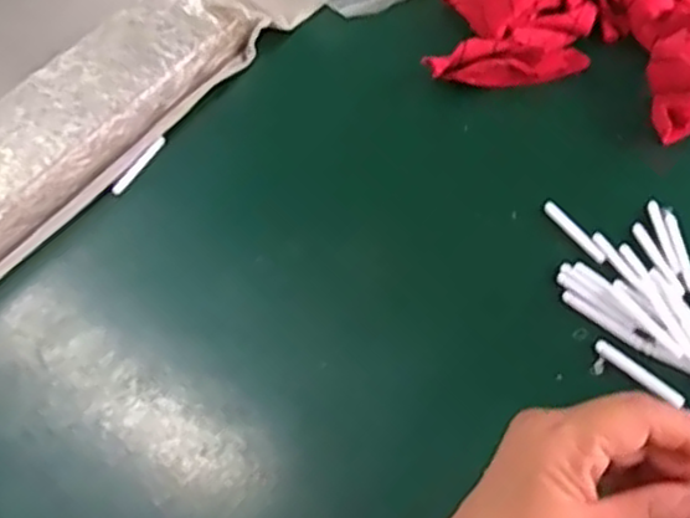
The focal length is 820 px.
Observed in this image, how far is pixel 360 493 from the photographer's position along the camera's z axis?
46.7 cm

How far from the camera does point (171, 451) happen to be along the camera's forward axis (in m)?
0.502

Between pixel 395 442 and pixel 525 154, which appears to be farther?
pixel 525 154

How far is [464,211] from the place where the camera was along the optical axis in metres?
0.560

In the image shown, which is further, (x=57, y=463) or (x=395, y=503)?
(x=57, y=463)

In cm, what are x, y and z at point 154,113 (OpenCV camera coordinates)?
(-14.7, -11.6, 66.6)

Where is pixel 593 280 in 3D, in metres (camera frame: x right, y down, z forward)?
(0.158, 0.014, 0.506)

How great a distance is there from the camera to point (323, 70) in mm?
689

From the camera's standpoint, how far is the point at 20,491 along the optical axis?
19.76 inches

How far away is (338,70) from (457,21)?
0.118 meters

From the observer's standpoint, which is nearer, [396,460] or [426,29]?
[396,460]

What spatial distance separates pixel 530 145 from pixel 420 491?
0.872 feet

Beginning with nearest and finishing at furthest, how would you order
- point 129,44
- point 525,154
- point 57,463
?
point 57,463 < point 525,154 < point 129,44

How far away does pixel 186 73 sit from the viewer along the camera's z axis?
67.9cm

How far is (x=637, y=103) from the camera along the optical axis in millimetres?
594

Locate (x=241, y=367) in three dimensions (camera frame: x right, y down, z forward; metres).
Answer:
(-0.060, 0.064, 0.526)

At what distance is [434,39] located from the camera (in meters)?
0.690

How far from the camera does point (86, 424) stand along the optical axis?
0.526m

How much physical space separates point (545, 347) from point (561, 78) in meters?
0.250

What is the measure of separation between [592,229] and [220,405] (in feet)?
0.844

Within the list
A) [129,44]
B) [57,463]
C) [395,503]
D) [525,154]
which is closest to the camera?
[395,503]

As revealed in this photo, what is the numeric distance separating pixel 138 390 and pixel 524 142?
0.311 m

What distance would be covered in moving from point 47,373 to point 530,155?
0.348 meters
